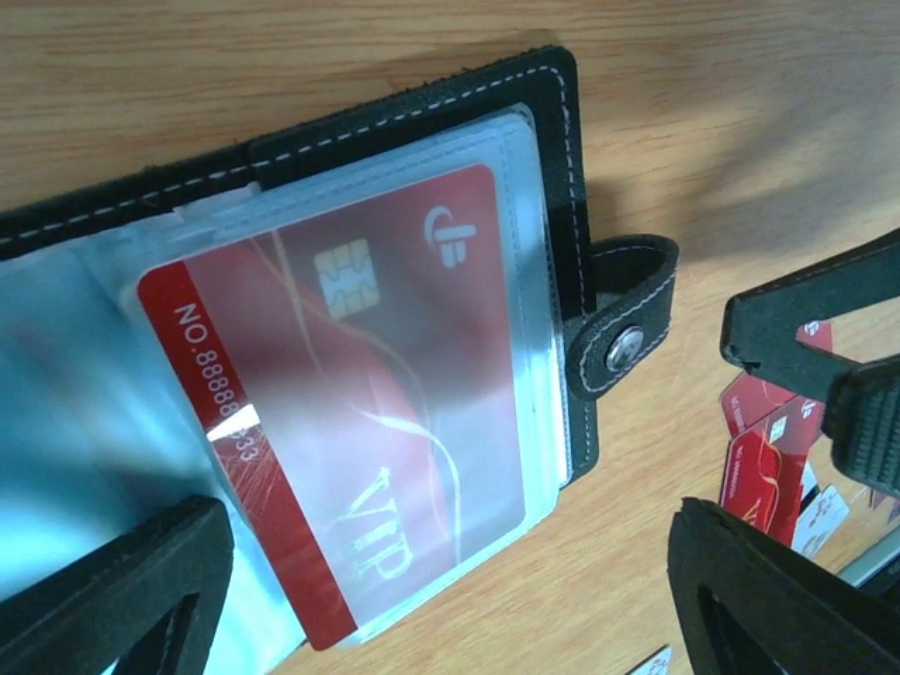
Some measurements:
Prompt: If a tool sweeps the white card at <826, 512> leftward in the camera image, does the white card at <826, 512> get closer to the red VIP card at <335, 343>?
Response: yes

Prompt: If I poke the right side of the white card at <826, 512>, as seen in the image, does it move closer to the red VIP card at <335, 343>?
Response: yes

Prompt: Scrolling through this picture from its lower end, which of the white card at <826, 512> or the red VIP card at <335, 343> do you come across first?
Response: the white card

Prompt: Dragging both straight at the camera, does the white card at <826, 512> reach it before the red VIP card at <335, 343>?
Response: no

